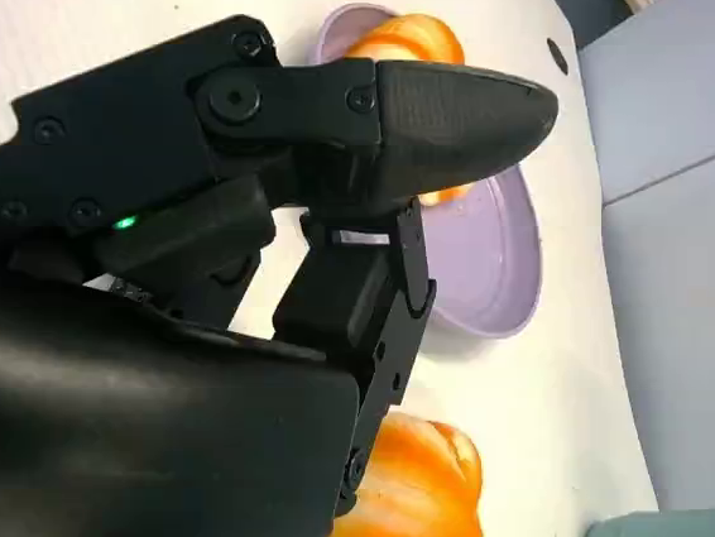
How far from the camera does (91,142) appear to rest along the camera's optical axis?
0.217 feet

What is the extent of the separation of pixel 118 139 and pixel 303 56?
0.234 m

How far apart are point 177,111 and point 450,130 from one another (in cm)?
4.2

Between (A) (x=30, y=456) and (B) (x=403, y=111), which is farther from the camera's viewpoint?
(B) (x=403, y=111)

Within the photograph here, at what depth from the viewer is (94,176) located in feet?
0.216

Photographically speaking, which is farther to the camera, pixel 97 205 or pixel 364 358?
pixel 364 358

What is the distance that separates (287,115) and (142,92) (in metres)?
0.020

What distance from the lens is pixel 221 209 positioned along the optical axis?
0.072 m

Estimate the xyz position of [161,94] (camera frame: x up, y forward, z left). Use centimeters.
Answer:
(2.4, 6.9, 2.7)

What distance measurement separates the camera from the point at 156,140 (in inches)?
2.66

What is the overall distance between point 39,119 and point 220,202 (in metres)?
0.025

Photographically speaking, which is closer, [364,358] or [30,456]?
[30,456]

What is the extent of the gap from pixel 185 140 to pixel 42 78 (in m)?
0.146

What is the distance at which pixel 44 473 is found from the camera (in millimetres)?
48

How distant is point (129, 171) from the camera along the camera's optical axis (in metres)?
0.067

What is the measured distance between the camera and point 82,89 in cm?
6.7

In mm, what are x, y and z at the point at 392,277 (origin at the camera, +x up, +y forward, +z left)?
(-2, 110, -8)

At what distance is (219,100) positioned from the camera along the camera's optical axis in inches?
2.77

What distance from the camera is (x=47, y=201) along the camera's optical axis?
0.065 metres

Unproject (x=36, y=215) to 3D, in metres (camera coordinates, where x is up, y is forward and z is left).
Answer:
(0.007, 0.064, 0.042)

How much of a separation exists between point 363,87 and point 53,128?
44 mm
